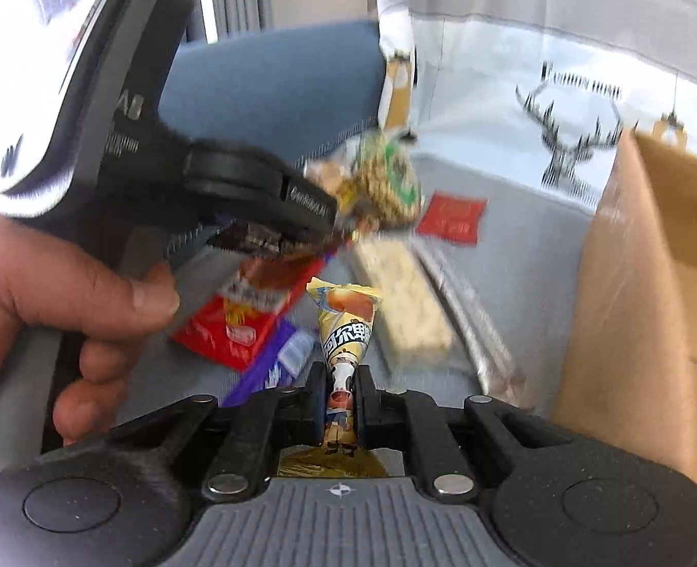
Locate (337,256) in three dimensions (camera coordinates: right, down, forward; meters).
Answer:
(-0.009, -0.023, 0.328)

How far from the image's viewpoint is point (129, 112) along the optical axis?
3.06 inches

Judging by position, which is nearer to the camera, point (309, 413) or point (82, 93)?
point (82, 93)

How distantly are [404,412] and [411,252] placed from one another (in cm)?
21.5

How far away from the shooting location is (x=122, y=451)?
0.195 ft

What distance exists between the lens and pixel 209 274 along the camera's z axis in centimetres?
30.1

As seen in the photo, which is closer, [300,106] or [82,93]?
[82,93]

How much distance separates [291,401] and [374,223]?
262 millimetres

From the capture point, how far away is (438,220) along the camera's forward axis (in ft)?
1.17

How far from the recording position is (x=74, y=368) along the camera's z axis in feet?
0.35

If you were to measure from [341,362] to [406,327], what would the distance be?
0.373 ft

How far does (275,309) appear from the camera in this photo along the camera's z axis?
0.27 metres

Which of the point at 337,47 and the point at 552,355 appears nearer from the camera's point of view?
the point at 552,355

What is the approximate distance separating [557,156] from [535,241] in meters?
0.21

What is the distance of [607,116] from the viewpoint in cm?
41.2

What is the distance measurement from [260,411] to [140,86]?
0.09 metres

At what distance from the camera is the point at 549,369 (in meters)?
0.24

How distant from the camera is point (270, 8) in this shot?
0.80 metres

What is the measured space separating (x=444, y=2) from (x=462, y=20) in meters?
0.04

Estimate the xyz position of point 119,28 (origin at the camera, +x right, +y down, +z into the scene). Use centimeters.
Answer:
(-5.1, -5.7, 6.0)

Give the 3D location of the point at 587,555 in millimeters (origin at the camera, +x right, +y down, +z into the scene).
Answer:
(33, 38, 35)

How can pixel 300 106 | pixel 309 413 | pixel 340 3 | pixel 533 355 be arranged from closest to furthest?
pixel 309 413 → pixel 533 355 → pixel 300 106 → pixel 340 3

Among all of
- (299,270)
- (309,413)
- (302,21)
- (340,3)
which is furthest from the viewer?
(302,21)
